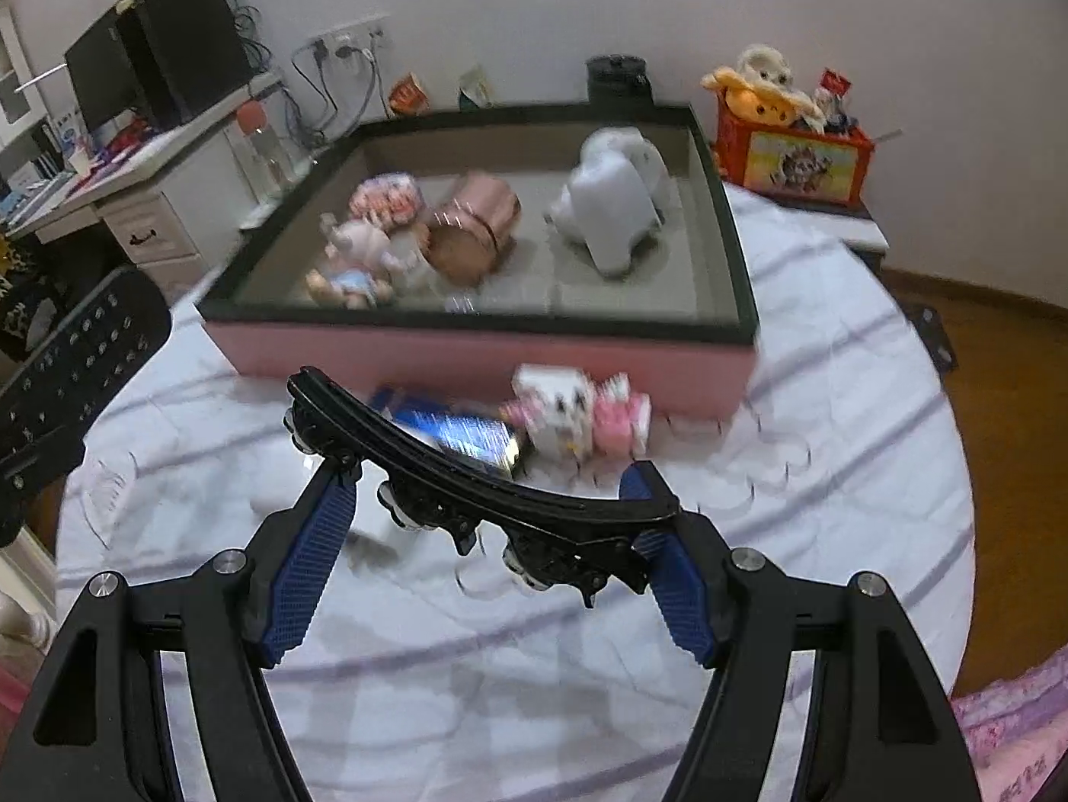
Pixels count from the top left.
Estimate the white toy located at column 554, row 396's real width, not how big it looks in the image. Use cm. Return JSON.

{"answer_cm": 2.6}

